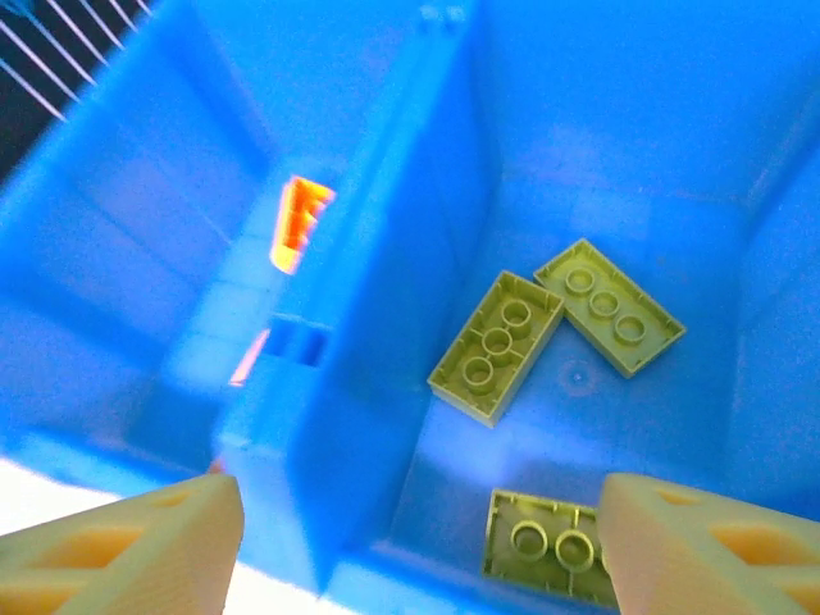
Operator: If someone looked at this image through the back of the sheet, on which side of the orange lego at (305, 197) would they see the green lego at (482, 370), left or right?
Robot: left
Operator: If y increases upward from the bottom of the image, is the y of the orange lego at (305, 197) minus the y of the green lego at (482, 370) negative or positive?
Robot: positive
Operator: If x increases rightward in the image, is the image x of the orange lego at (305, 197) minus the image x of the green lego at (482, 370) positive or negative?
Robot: negative
